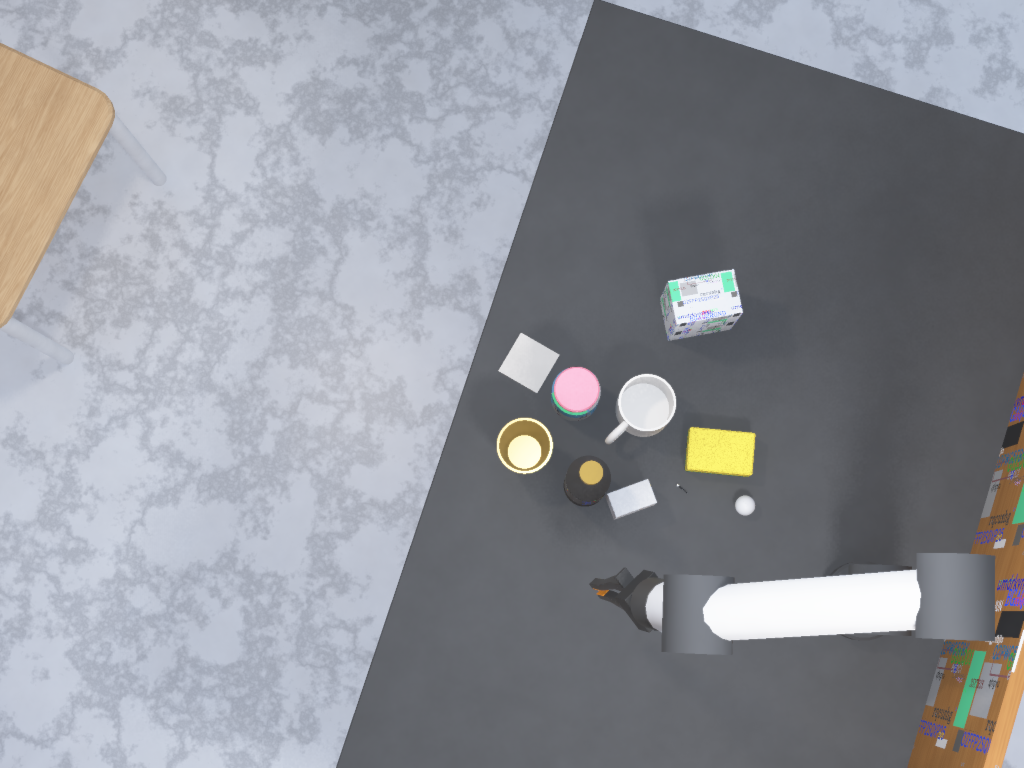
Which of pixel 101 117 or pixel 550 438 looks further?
pixel 101 117

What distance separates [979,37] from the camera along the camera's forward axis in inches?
131.39

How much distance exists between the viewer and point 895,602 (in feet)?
6.122

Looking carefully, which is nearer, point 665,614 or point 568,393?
point 665,614

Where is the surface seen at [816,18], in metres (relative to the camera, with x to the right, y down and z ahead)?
(0.584, -0.702, 3.344)

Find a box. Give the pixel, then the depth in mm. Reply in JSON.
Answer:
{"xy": [700, 304], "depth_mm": 2342}

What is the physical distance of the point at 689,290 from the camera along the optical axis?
2345 mm

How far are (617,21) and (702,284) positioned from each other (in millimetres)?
453

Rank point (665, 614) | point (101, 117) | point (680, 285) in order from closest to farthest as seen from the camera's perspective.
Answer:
point (665, 614) < point (680, 285) < point (101, 117)

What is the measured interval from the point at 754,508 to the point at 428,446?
95.1 centimetres

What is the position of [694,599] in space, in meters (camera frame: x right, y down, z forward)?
(0.210, 0.248, 2.006)

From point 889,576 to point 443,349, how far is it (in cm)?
150.3

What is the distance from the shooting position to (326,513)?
3225 millimetres

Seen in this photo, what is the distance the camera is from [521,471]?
7.738 ft

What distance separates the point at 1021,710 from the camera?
10.408 ft

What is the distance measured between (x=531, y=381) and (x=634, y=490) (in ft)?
0.721

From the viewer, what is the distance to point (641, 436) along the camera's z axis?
8.060ft

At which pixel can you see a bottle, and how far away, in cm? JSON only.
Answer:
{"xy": [587, 481], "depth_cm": 222.3}

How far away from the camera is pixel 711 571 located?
7.997ft
